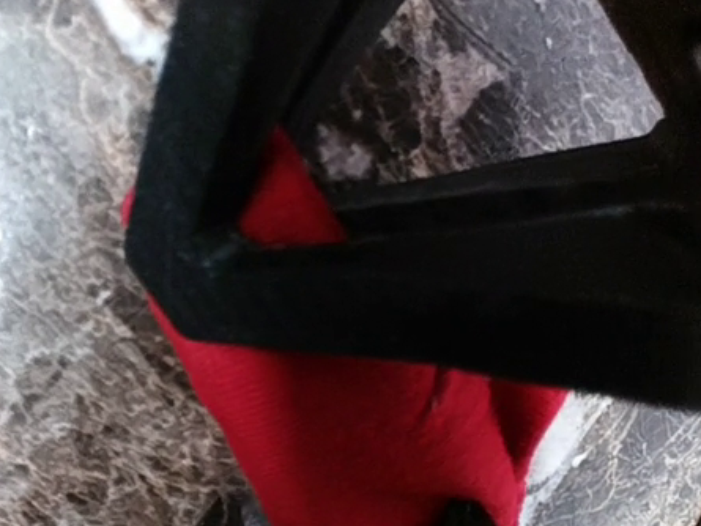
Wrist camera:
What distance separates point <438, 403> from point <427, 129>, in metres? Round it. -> 0.05 metres
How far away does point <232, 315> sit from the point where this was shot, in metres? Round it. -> 0.06 metres
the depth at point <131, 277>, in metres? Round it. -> 0.08 metres
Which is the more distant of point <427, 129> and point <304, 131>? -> Point <427, 129>
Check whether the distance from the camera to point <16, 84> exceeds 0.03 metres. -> Yes
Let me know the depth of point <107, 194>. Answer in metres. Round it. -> 0.08 metres
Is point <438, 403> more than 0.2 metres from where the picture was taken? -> No
